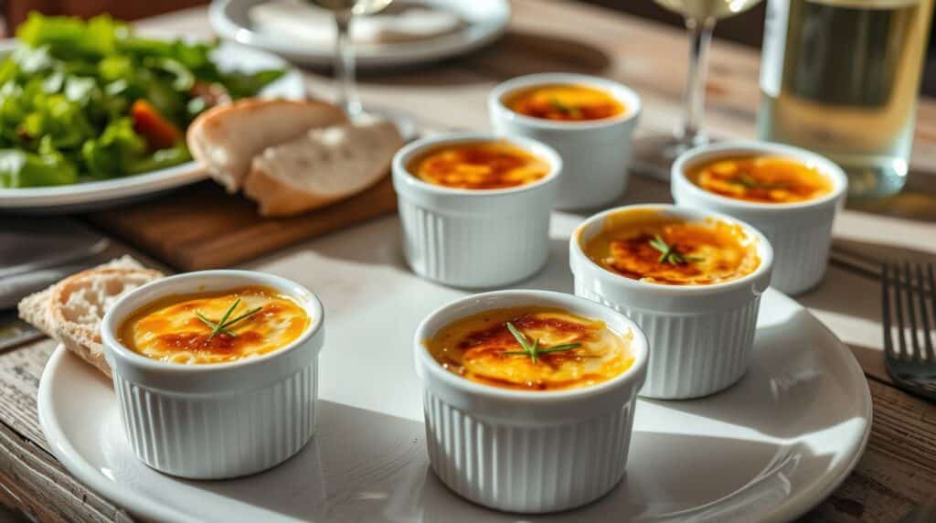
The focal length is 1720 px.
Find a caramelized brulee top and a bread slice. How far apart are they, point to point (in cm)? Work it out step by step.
Caramelized brulee top: pixel (532, 350), depth ≈ 68.8 cm
Bread slice: pixel (251, 132), depth ≈ 96.2 cm
Offset across the image ≈ 18.1 cm
Depth offset = 96.2 - 68.8 = 27.4 cm
Straight-line distance = √(offset across the image² + depth offset²) = √(18.1² + 27.4²) = 32.8 cm
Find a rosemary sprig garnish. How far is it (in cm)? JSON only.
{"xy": [535, 346], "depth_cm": 69.2}
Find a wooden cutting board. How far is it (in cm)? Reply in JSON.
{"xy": [229, 224], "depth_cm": 94.1}
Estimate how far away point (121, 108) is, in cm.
101.6
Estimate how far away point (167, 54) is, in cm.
110.6
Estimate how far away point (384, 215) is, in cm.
97.0
